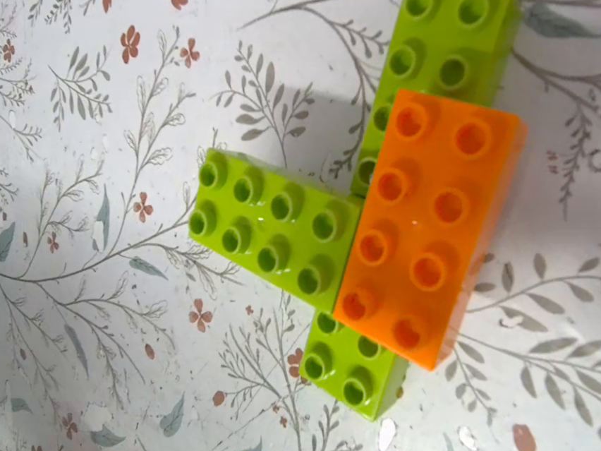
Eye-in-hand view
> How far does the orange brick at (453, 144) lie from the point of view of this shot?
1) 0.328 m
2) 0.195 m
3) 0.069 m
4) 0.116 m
4
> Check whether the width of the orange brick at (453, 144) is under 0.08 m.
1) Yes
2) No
1
